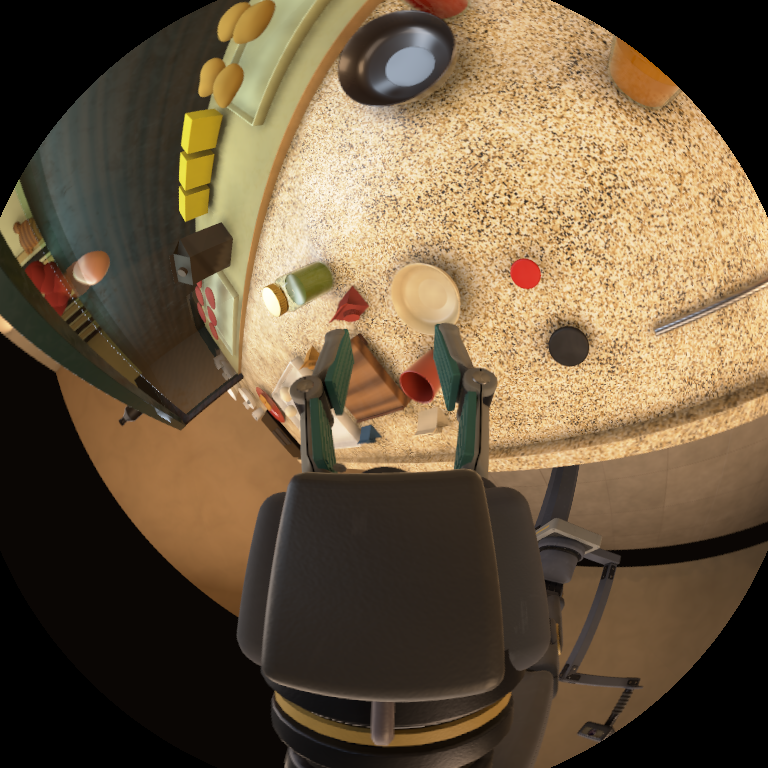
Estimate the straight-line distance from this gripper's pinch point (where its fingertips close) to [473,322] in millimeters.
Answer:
255

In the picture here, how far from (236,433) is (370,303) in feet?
8.435

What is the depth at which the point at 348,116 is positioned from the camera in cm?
21.9

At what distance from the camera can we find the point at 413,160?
23.5 cm

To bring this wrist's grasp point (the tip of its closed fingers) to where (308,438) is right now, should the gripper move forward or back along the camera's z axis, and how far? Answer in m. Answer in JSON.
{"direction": "back", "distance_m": 0.051}

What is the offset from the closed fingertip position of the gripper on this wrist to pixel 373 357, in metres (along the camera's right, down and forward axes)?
(-0.026, -0.039, 0.377)

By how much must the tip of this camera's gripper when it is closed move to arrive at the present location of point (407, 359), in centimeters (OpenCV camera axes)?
(4.0, -3.2, 34.2)

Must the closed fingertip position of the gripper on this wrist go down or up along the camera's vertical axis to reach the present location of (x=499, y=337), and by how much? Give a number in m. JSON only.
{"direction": "up", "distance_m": 0.052}

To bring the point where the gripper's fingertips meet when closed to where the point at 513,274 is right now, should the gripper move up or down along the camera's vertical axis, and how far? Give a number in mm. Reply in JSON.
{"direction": "up", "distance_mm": 107}

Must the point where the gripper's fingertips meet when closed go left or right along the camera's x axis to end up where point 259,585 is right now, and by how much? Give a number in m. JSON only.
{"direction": "left", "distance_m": 0.032}

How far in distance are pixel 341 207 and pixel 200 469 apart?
277.4 cm

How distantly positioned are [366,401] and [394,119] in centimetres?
56.2

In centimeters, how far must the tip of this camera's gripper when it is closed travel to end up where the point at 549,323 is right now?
25.7

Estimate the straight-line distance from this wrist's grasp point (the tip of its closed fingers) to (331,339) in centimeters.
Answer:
3.4

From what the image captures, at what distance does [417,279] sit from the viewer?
1.138 feet

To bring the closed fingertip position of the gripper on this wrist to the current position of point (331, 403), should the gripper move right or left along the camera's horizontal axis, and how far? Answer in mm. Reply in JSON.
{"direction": "left", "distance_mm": 31}

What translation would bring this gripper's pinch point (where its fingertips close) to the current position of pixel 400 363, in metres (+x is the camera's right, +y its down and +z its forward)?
(0.028, -0.026, 0.361)

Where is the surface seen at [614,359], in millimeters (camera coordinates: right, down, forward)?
(299, -32, 230)

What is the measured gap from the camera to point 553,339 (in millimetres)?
260

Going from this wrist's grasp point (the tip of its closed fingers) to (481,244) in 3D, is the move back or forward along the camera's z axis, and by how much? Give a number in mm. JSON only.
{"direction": "forward", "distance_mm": 131}
